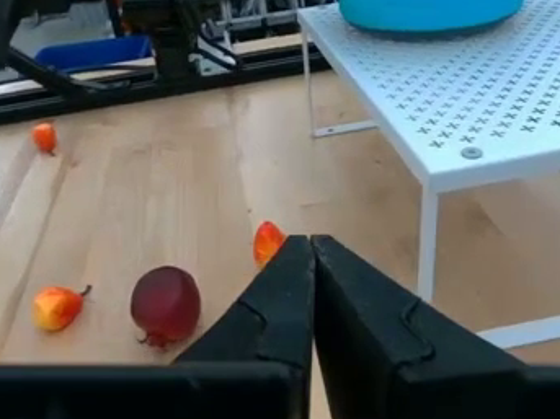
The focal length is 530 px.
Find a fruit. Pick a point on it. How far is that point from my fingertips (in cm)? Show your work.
Where the fingertips would meet: at (306, 256), depth: about 10.9 cm
Fruit: at (164, 300), depth: about 34.0 cm
Forward = object depth - fingertip depth = 34.0 - 10.9 = 23.1 cm
Right of the fingertips: about -6.9 cm
Down from the fingertips: about 6.8 cm
Total distance = sqrt(forward^2 + right^2 + down^2) = sqrt(23.1^2 + (-6.9)^2 + 6.8^2) = 25.0 cm
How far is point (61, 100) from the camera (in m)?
0.725
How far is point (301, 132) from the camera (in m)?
0.596
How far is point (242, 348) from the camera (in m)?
0.061
